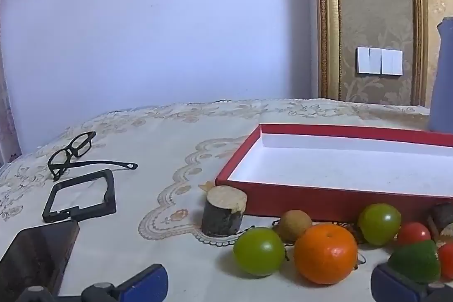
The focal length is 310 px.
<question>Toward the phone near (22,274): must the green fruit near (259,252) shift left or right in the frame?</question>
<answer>Left</answer>
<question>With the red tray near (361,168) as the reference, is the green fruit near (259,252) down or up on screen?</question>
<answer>Down</answer>
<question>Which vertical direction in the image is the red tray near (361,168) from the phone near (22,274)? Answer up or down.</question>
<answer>Up</answer>
